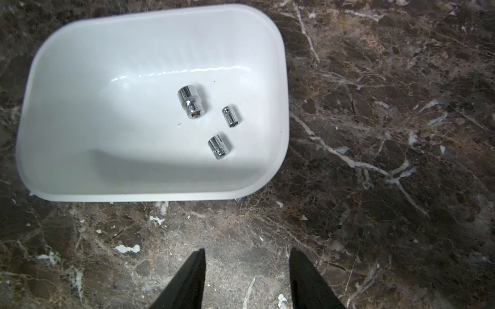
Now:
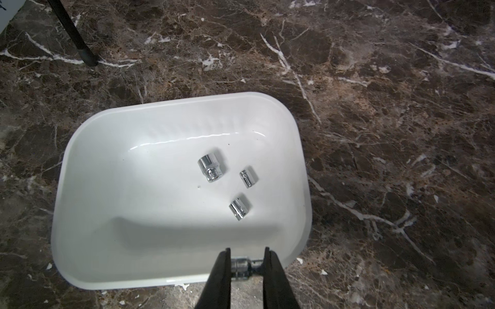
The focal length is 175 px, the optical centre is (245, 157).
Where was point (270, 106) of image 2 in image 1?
[255, 24]
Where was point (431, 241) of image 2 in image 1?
[429, 195]
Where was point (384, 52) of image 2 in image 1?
out of view
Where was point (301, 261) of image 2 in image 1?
[281, 205]
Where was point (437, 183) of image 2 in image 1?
[446, 133]
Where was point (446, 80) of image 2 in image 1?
[477, 15]
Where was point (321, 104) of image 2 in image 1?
[321, 40]
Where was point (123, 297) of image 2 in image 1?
[100, 226]
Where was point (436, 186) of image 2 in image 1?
[444, 135]
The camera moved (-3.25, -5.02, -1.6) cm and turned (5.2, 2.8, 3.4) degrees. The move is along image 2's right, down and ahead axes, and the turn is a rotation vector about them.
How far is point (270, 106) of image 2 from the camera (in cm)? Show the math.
Match in image 1: (255, 24)
Lens distortion: small, but non-square pixels can throw off triangulation
Estimated depth ~ 18.7 cm
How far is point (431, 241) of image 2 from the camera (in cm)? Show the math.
Match in image 1: (429, 195)
Lens distortion: small, but non-square pixels can throw off triangulation
Estimated depth ~ 20.4 cm
